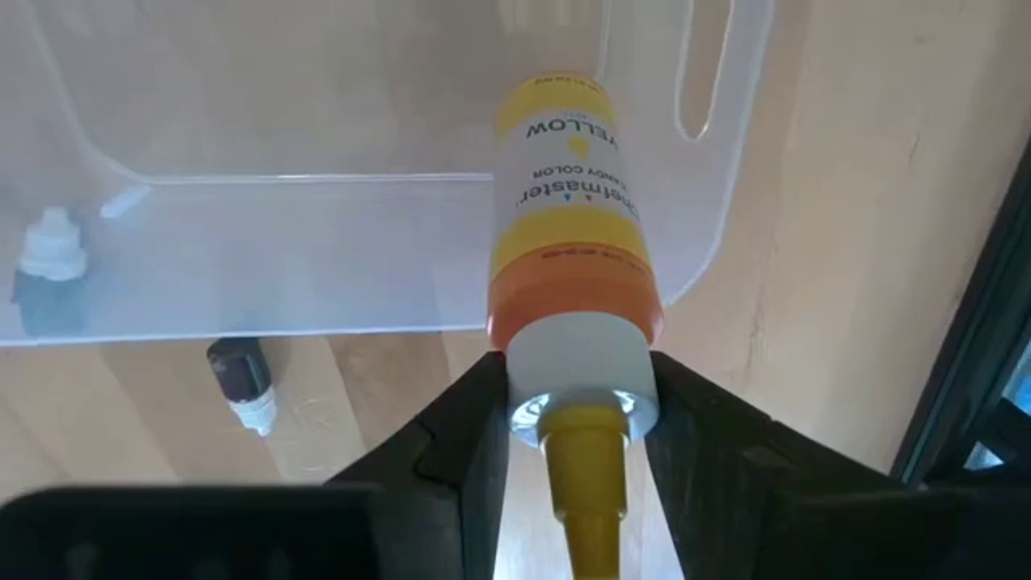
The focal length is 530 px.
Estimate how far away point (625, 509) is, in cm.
8.1
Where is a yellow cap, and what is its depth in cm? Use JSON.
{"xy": [582, 432], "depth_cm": 8.3}
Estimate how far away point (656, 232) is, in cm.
20.7
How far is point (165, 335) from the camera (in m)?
0.212
